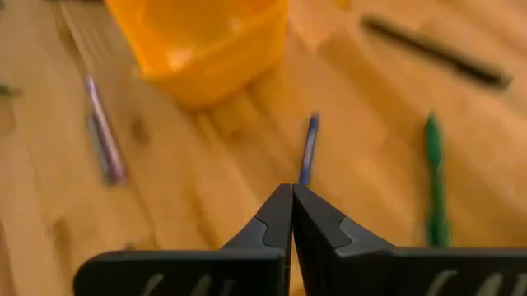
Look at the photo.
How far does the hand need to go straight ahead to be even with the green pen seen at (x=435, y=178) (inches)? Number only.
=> 4
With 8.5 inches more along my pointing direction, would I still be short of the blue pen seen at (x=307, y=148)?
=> no
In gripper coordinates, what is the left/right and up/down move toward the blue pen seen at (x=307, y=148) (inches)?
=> 1 right, 1 down
